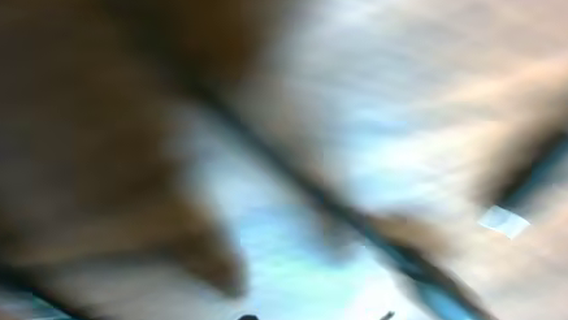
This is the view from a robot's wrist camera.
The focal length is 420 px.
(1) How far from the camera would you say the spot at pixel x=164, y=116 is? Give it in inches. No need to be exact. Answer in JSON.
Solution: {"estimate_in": 3}
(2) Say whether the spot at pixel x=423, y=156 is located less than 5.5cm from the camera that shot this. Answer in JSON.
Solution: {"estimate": false}
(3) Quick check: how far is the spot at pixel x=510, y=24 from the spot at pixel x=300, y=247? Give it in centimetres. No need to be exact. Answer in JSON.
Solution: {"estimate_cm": 6}
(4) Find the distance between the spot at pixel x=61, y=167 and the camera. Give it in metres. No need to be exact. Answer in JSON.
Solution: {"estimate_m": 0.07}
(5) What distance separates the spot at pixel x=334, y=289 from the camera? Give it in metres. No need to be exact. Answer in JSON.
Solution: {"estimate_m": 0.10}
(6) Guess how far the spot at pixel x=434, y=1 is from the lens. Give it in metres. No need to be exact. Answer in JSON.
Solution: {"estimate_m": 0.07}
